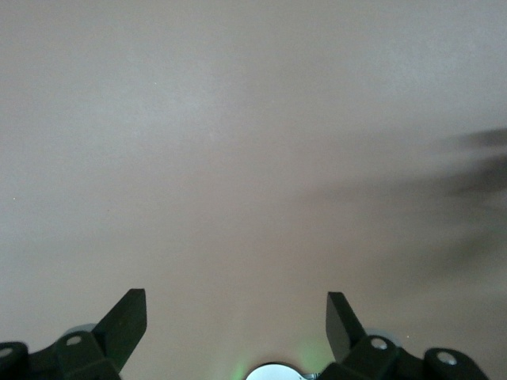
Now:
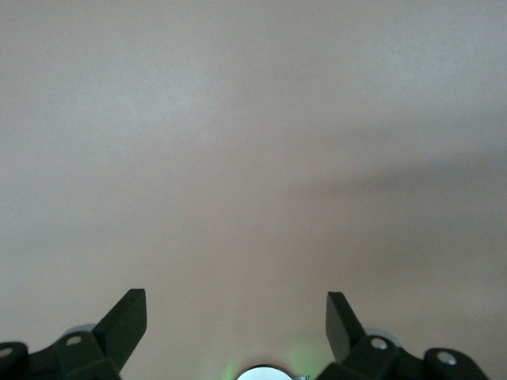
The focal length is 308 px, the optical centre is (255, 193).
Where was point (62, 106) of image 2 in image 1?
[75, 109]
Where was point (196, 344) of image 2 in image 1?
[206, 343]
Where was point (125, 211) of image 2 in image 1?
[136, 211]
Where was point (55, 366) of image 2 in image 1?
on the gripper
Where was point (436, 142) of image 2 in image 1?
[441, 137]
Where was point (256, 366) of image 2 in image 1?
[266, 364]
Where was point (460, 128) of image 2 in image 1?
[465, 123]
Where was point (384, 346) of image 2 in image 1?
on the gripper
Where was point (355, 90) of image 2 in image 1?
[359, 87]
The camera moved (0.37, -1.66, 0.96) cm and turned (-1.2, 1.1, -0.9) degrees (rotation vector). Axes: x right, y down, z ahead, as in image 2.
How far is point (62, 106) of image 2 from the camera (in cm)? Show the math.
In image 1: (75, 109)
Lens distortion: small
With the camera's turn undone = (75, 109) rotated by (1.2, -1.1, 0.9) degrees = (67, 98)
Shift in y = 98 − 106 = -8 px, too small to triangulate
Estimated depth ≈ 54.9 cm
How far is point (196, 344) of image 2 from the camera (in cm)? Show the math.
In image 1: (206, 343)
Lens distortion: small
With the camera's turn undone = (206, 343) rotated by (1.2, -1.1, 0.9) degrees = (198, 335)
Shift in y = 335 − 344 = -9 px, too small to triangulate
Estimated depth ≈ 66.7 cm
